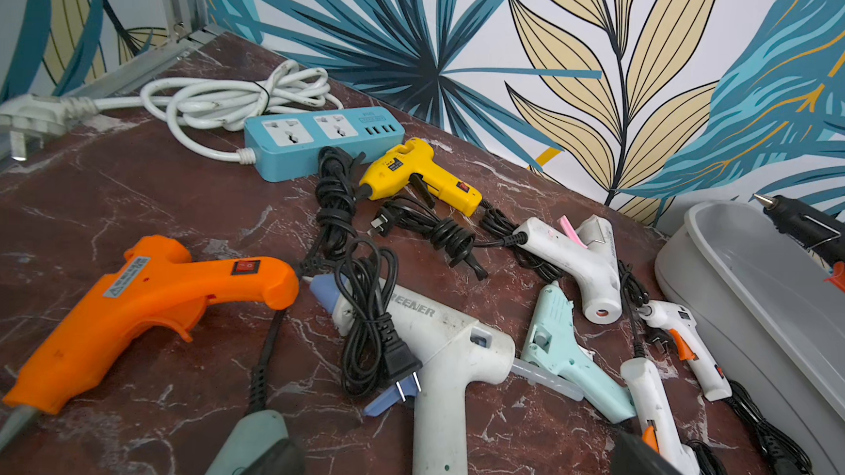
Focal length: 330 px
If someone accidentally deleted half the image and the white glue gun at (669, 316) survived, which half went, right or left?
[1] left
[2] right
-> 1
Between the orange gun at (162, 290) and the image centre, which has the larger pixel x-coordinate, the centre or the object?
[1] the object
[2] the centre
-> 2
Suppose the image is rotated so its left edge becomes the top edge. Would the orange gun at (162, 290) be below or above the big off-white glue gun at (466, 350)?
[1] above
[2] below
-> 1
Suppose the orange gun at (162, 290) were placed in the white glue gun at (669, 316)'s spot. Would it appear larger in the camera image than it does now?
[1] no
[2] yes
-> 1
To shrink the gap between the big off-white glue gun at (466, 350) and the white glue gun at (669, 316), which way in the picture should the big off-white glue gun at (466, 350) be slid, right or left?
[1] right
[2] left
-> 1
